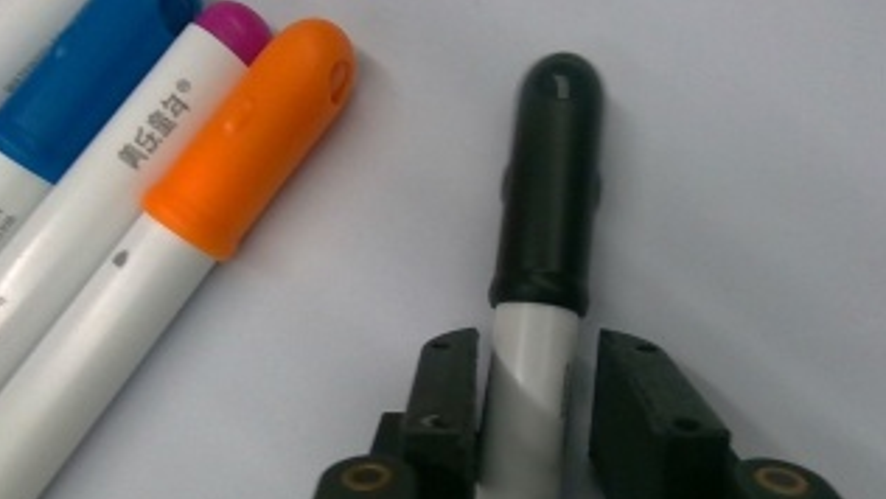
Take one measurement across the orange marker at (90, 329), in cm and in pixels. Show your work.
True size ≈ 1.4 cm
Edge pixels: (66, 310), (136, 366)
Apparent size = √((136 − 66)² + (366 − 310)²) = 90 px
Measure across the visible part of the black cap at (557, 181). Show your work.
True size ≈ 1.7 cm
Edge pixels: (507, 176), (599, 186)
Apparent size = √((599 − 507)² + (186 − 176)²) = 93 px
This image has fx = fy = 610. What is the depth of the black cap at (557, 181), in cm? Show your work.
Distance = focal length × true size ÷ apparent size = 610 × 1.7 ÷ 93 = 11.2 cm
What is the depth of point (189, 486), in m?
0.112
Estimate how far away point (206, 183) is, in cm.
10.5
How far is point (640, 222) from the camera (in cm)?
11.6
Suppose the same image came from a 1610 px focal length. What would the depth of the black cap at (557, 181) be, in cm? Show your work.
Distance = focal length × true size ÷ apparent size = 1610 × 1.7 ÷ 93 = 29.4 cm
